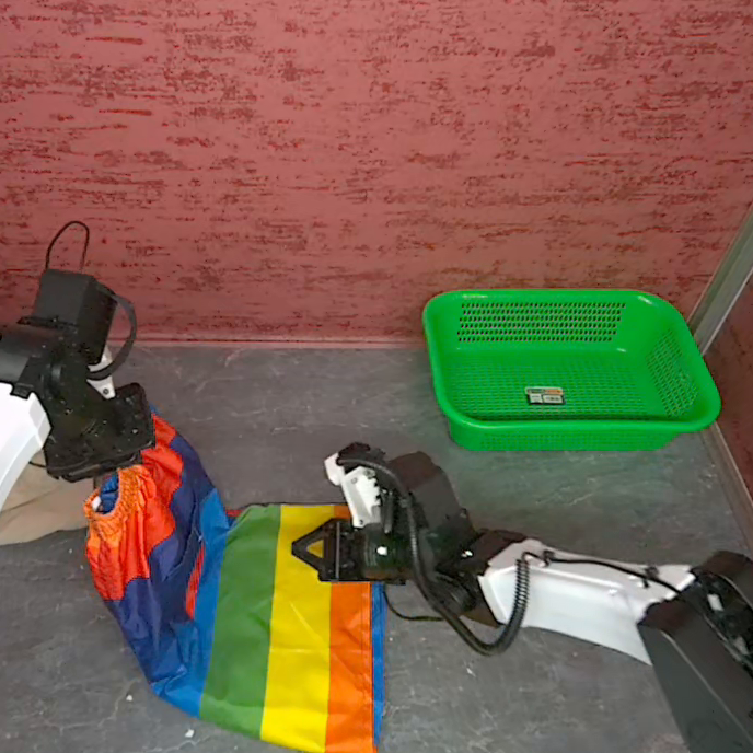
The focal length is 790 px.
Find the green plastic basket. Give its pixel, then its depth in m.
(612, 371), 1.212 m
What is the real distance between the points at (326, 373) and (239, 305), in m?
0.170
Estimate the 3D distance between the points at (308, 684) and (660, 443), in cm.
64.2
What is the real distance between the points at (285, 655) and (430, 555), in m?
0.252
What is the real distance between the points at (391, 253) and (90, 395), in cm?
62.0
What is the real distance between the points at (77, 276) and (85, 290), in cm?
1.3
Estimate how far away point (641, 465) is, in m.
1.110
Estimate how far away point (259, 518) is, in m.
1.023
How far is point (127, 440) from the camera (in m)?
0.717
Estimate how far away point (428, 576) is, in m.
0.718
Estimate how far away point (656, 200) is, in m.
1.075
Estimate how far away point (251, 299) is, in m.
1.207
